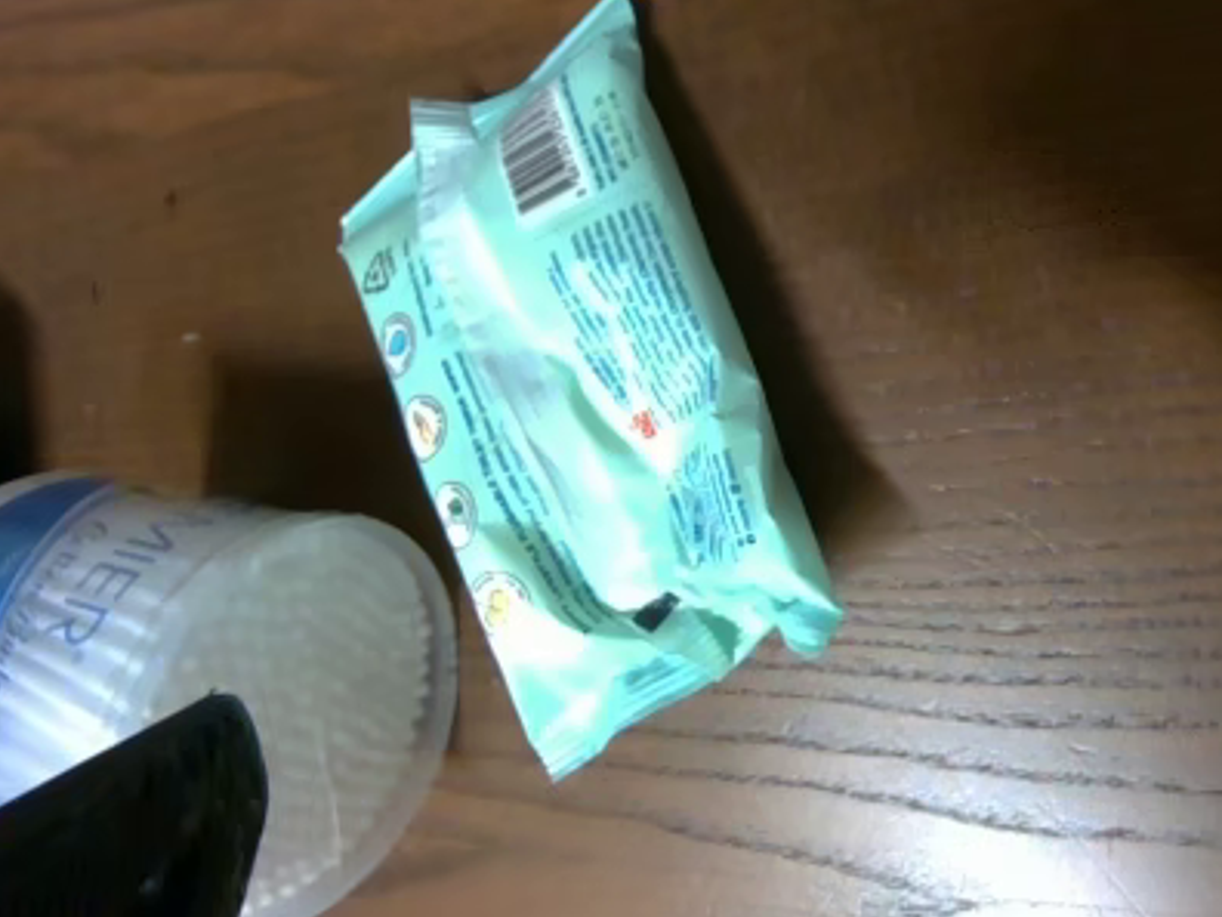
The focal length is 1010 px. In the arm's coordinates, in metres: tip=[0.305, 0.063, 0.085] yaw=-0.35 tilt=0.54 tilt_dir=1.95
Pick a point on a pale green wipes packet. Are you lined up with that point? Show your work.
Pale green wipes packet: pixel (526, 251)
Going straight down, the gripper lands at: (944, 585)
Error right in the image ≈ -0.073 m
Error up in the image ≈ 0.061 m
Image right, in the arm's axes = (cos(yaw), sin(yaw)) = (cos(-0.35), sin(-0.35)) = (0.939, -0.343)
Image up, in the arm's axes = (-sin(yaw), cos(yaw)) = (0.343, 0.939)
Move = error right × image right + error up × image up = -0.073 × (0.939, -0.343) + 0.061 × (0.343, 0.939) = (-0.048, 0.082) m
New position = tip + move = (0.305, 0.063) + (-0.048, 0.082) = (0.257, 0.145) m
Distance to move = √((-0.048)² + 0.082²) = 0.095 m
Lined up (within 0.02 m)? 0.095 ≥ 0.02, so no
